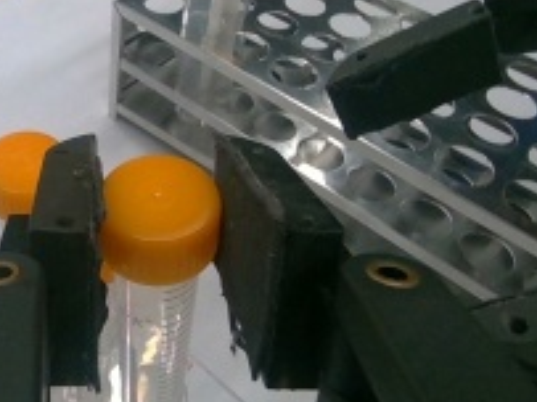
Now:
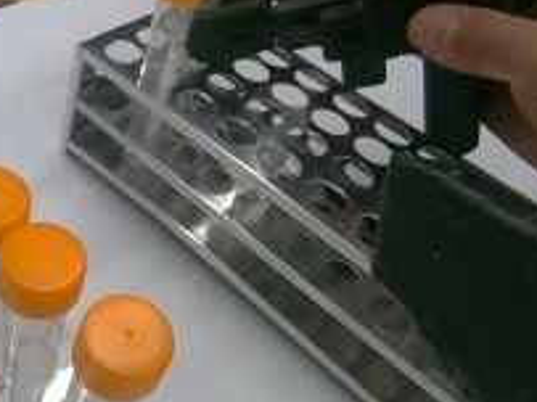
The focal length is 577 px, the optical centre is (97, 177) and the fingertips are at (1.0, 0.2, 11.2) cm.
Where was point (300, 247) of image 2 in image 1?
[377, 189]
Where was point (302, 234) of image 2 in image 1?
[379, 175]
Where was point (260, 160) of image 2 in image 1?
[323, 99]
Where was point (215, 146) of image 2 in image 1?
[274, 91]
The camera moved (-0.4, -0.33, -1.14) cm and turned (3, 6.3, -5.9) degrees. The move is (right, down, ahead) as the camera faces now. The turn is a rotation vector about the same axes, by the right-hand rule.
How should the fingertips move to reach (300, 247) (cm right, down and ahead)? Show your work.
Match in image 1: (377, 189)
Lens distortion: small
With the camera's turn undone = (377, 189) rotated by (-3, -6.3, 5.9) degrees = (299, 242)
Shift in y = 242 - 247 = -5 px, too small to triangulate
Estimated depth ≈ 24.9 cm
Right of the camera = (x - centre x) * depth / focal length = (300 - 97) * 24.9 / 577 = 8.8 cm
Down from the camera = (y - centre y) * depth / focal length = (247 - 177) * 24.9 / 577 = 3.0 cm
Offset = (right, down, depth) - fingertips = (8.8, 3.0, 24.9) - (1.0, 0.2, 11.2) = (7.8, 2.8, 13.7) cm
Would closing now pinch that exact spot? no
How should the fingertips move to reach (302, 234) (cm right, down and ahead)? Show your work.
Match in image 1: (379, 175)
Lens distortion: small
With the camera's turn undone = (379, 175) rotated by (-3, -6.3, 5.9) degrees = (302, 229)
Shift in y = 229 - 234 = -5 px, too small to triangulate
Estimated depth ≈ 25.3 cm
Right of the camera = (x - centre x) * depth / focal length = (302 - 97) * 25.3 / 577 = 9.0 cm
Down from the camera = (y - centre y) * depth / focal length = (234 - 177) * 25.3 / 577 = 2.5 cm
Offset = (right, down, depth) - fingertips = (9.0, 2.5, 25.3) - (1.0, 0.2, 11.2) = (8.0, 2.3, 14.1) cm
Would closing now pinch that exact spot? no
